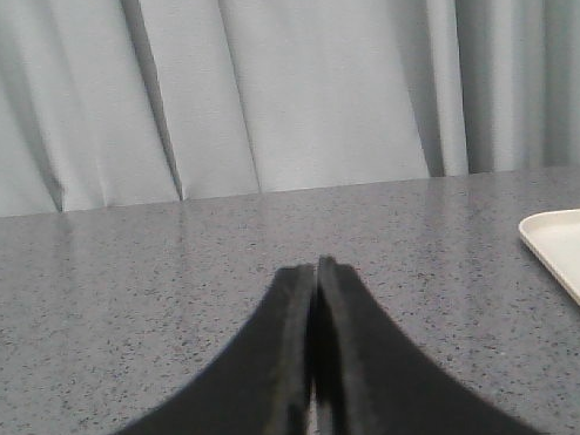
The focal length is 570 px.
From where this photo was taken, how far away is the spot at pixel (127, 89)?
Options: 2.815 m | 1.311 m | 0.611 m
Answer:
0.611 m
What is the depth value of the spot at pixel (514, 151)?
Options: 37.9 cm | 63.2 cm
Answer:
63.2 cm
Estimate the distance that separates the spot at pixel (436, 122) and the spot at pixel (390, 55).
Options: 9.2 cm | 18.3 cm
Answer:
9.2 cm
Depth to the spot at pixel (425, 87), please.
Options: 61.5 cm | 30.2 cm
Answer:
61.5 cm
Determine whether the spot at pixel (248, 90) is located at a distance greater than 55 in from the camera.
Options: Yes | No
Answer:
No
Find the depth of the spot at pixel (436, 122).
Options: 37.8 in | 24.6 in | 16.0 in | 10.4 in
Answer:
24.6 in
